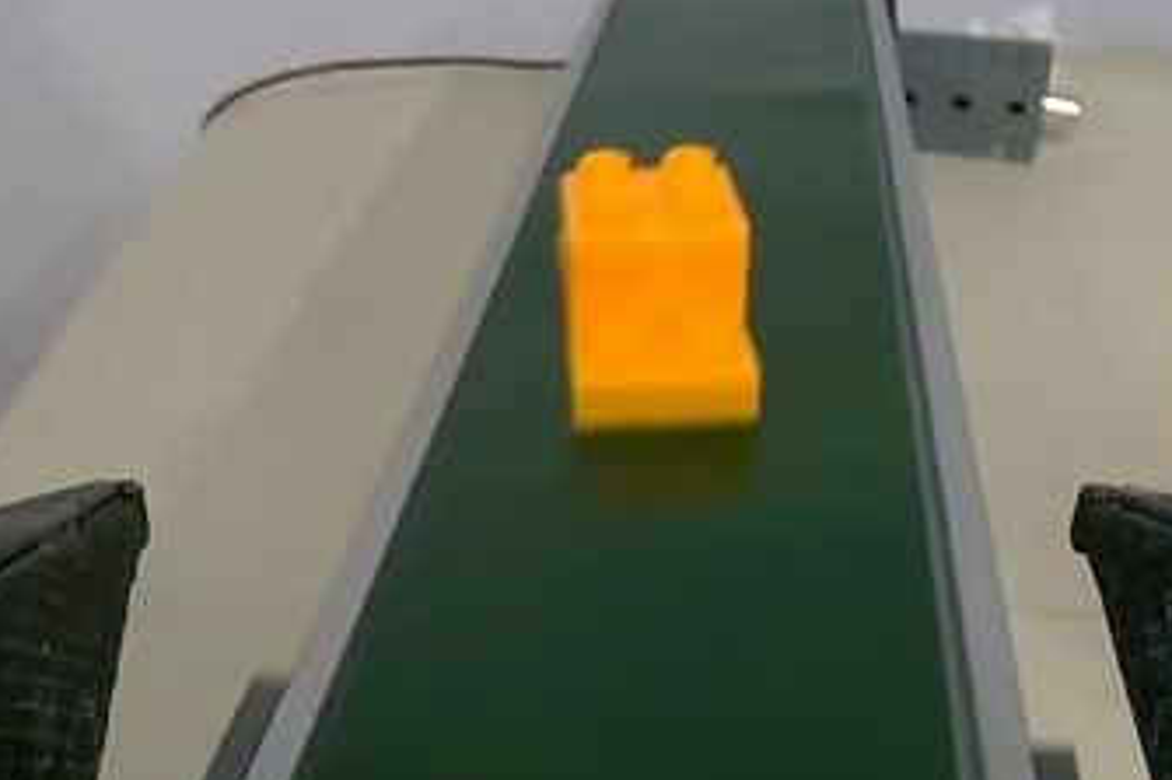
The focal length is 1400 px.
- Find the true width of the block at (655, 292). (in centimeters) Leave out the unit.
= 3
- What's the range from the camera to the block at (655, 292)? (in centimeters) Leave out the unit.
= 21
